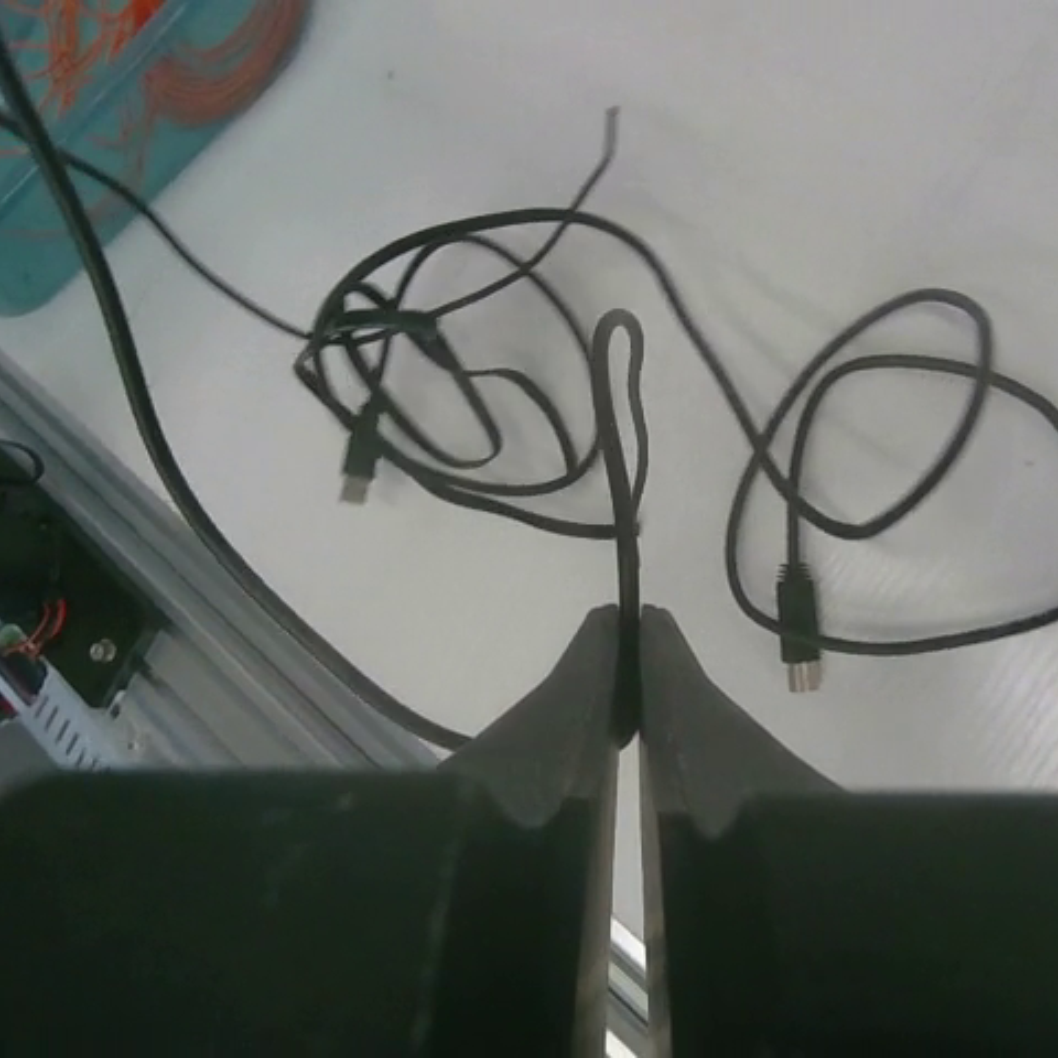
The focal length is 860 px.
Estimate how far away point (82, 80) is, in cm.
54.5
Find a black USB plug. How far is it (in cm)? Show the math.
Location: (794, 578)
Endpoints: (795, 565), (803, 690)
Apparent size = √((803 − 795)² + (690 − 565)²) = 125 px
True size ≈ 5.2 cm
Distance from the camera = focal length × true size / apparent size = 860 × 5.2 / 125 = 35.8 cm
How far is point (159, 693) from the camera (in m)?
0.48
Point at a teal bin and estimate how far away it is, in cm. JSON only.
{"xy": [137, 82], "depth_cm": 42.5}
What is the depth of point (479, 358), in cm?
42.7
